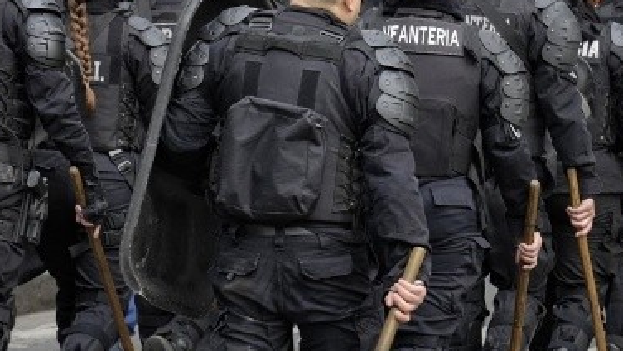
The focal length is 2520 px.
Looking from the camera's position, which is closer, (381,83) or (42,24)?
(381,83)

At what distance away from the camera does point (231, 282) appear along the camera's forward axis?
6707 mm

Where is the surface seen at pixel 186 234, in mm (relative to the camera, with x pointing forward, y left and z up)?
(7447, 369, -174)

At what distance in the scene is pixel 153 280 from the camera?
7325 millimetres

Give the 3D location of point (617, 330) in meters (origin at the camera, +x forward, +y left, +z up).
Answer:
(9.87, -1.20, -0.61)

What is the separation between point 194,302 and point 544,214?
6.51 ft

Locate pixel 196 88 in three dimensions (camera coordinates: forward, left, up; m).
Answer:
(6.93, 0.32, 0.24)

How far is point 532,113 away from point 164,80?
2194mm

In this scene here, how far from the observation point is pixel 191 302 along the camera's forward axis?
296 inches

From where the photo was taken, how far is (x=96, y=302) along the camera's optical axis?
899cm

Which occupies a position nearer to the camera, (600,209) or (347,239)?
(347,239)

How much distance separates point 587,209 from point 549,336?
2.22ft

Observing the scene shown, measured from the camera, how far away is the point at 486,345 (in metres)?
9.04

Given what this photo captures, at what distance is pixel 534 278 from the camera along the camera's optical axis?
9.06 metres

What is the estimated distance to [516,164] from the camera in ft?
26.1

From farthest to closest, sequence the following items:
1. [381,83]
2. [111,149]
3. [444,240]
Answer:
1. [111,149]
2. [444,240]
3. [381,83]

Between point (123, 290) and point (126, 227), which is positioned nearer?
point (126, 227)

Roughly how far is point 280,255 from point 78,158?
64.1 inches

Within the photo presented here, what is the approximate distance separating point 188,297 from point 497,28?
1655mm

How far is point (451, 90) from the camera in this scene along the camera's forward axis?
309 inches

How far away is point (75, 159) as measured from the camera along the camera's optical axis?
8132 millimetres

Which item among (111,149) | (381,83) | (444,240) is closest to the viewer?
(381,83)

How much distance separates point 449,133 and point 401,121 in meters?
1.18
